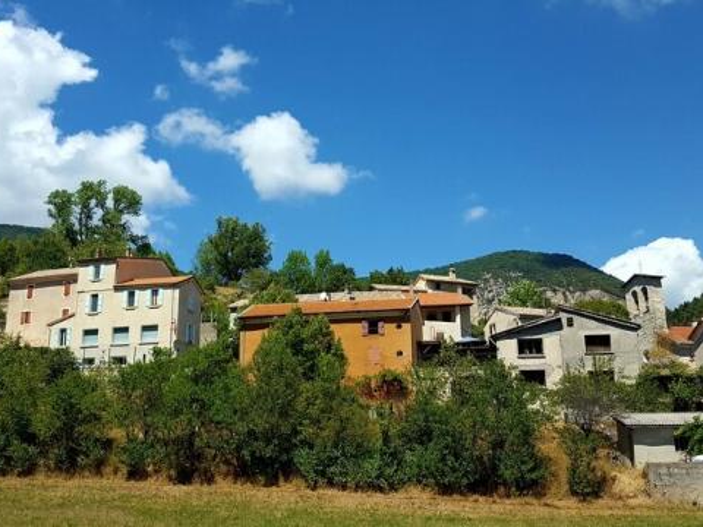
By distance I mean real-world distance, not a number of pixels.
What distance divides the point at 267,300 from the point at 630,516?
4177cm

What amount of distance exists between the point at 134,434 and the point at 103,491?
5.24 meters

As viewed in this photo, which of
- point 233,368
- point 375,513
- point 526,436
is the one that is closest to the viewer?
point 375,513

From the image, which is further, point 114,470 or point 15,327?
point 15,327

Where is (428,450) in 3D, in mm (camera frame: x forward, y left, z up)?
(39473, -4111, -10015)

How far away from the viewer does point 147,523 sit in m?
29.3

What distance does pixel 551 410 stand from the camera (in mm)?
42021

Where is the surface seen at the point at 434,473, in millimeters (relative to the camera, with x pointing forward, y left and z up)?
(38823, -4351, -11082)

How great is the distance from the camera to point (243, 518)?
31.1 metres

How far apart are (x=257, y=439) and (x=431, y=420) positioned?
9634mm

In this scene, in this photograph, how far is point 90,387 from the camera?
43606mm

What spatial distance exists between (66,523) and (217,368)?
64.5ft

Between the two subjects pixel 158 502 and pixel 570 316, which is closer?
pixel 158 502

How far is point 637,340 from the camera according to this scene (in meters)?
51.1

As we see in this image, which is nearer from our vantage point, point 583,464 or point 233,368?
point 583,464

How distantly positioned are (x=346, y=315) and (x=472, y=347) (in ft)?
32.4

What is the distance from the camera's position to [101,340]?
58706 mm

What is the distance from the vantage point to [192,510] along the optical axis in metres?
32.7

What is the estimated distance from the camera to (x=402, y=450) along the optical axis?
40059mm

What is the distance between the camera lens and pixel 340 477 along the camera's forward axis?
39184 millimetres

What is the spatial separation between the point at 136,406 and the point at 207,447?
4673mm

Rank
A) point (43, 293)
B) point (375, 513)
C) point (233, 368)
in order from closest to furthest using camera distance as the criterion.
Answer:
point (375, 513), point (233, 368), point (43, 293)

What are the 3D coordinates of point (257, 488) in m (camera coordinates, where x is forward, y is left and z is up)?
(39.40, 5.09, -12.11)
